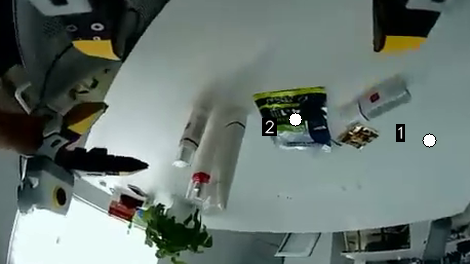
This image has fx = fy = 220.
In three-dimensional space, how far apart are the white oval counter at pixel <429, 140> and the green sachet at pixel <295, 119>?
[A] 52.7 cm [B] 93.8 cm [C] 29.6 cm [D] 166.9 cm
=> C
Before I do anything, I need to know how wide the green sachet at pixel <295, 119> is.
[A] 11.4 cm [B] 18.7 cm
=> A
